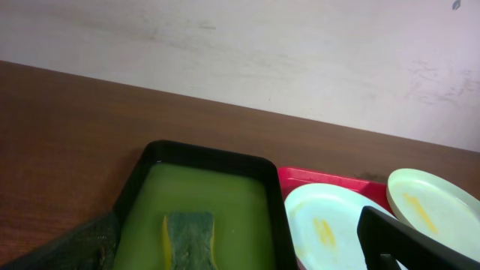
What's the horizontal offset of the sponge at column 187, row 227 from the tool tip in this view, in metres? 0.056 m to the left, more or less.
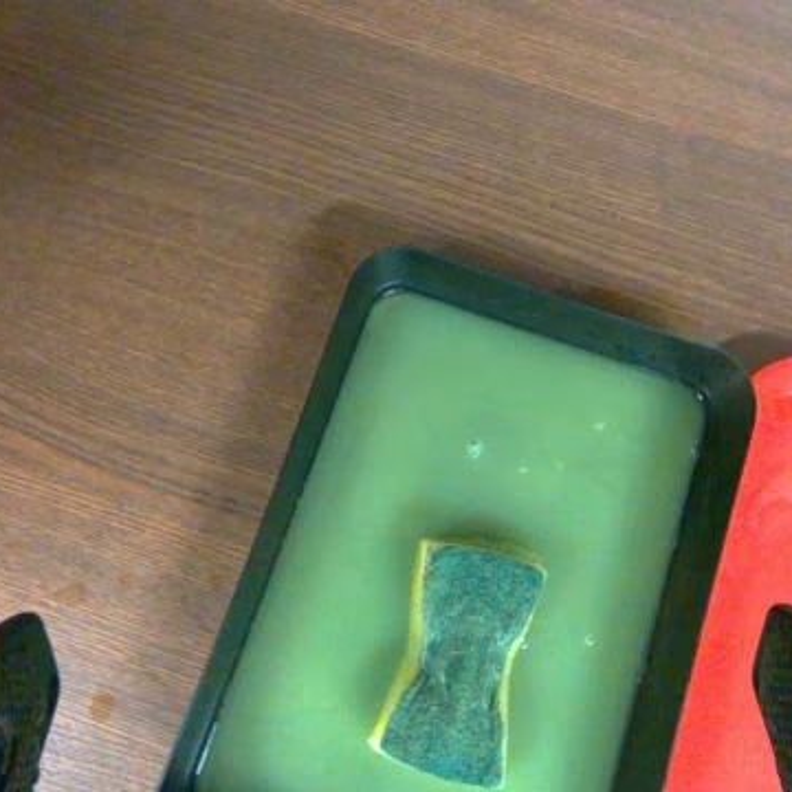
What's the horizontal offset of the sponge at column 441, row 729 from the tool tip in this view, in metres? 0.013 m to the right, more or less.
